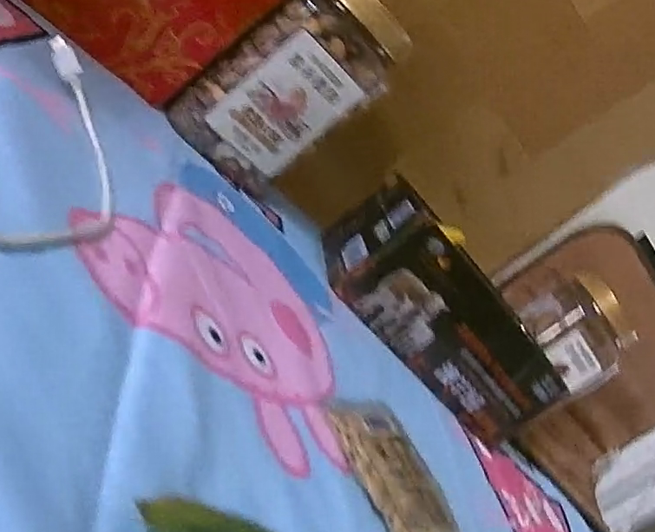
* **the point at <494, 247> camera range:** 663 millimetres
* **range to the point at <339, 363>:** 352 millimetres
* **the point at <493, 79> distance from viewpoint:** 563 millimetres
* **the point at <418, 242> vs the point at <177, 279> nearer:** the point at <177, 279>
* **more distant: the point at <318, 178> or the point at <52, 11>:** the point at <318, 178>
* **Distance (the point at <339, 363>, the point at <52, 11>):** 282 millimetres
